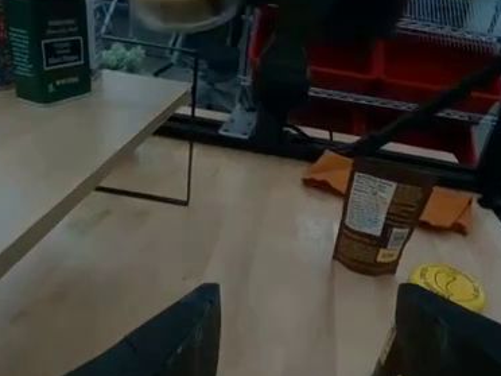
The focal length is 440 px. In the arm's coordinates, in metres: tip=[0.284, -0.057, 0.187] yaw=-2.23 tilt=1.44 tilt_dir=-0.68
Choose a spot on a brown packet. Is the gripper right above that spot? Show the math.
Brown packet: at (389, 190)
Going straight down, the gripper lands: below the picture
Offset right in the picture ≈ 0.119 m
Offset up in the picture ≈ 0.302 m
Picture right, in the arm's axes = (cos(yaw), sin(yaw)) = (cos(-2.23), sin(-2.23)) = (-0.612, -0.790)
Picture up, in the arm's axes = (-sin(yaw), cos(yaw)) = (0.790, -0.612)
Move = offset right * picture right + offset up * picture up = 0.119 * (-0.612, -0.790) + 0.302 * (0.790, -0.612) = (0.166, -0.279) m
Target = tip + move = (0.284, -0.057) + (0.166, -0.279) = (0.450, -0.336) m
Length of the move = sqrt(0.166^2 + (-0.279)^2) = 0.325 m
Lined up (within 0.02 m)? 0.325 >= 0.02, so no
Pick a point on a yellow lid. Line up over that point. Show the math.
Yellow lid: at (437, 278)
Going straight down, the gripper lands: below the picture
Offset right in the picture ≈ 0.112 m
Offset up in the picture ≈ 0.146 m
Picture right, in the arm's axes = (cos(yaw), sin(yaw)) = (cos(-2.23), sin(-2.23)) = (-0.612, -0.790)
Picture up, in the arm's axes = (-sin(yaw), cos(yaw)) = (0.790, -0.612)
Move = offset right * picture right + offset up * picture up = 0.112 * (-0.612, -0.790) + 0.146 * (0.790, -0.612) = (0.047, -0.178) m
Target = tip + move = (0.284, -0.057) + (0.047, -0.178) = (0.331, -0.235) m
Length of the move = sqrt(0.047^2 + (-0.178)^2) = 0.184 m
Already lined up (within 0.02 m)? 0.184 >= 0.02, so no
